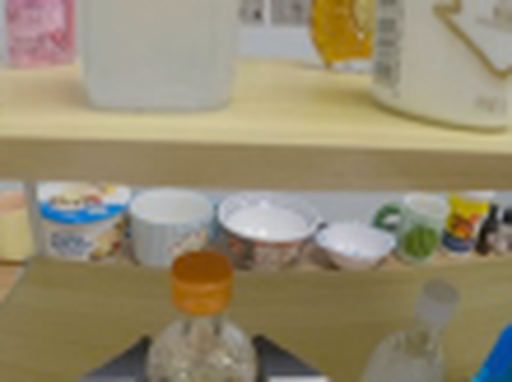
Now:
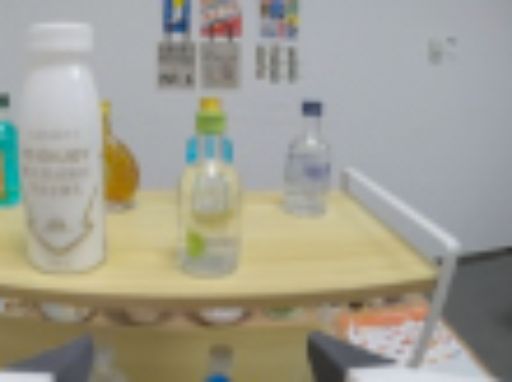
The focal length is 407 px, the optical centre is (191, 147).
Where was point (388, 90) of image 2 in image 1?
hidden
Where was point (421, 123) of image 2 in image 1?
hidden
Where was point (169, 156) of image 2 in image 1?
hidden
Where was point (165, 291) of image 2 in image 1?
out of view
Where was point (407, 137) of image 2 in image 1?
hidden
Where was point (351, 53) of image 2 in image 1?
out of view
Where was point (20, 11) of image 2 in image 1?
out of view
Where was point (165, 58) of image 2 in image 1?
out of view
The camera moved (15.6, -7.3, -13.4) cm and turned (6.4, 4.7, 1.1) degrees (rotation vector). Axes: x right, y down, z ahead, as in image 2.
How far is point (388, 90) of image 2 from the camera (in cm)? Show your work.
Same point in image 1: hidden, so can't triangulate
Estimated depth ~ 205.0 cm
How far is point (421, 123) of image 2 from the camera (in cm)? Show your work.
Same point in image 1: hidden, so can't triangulate
Estimated depth ~ 208.9 cm
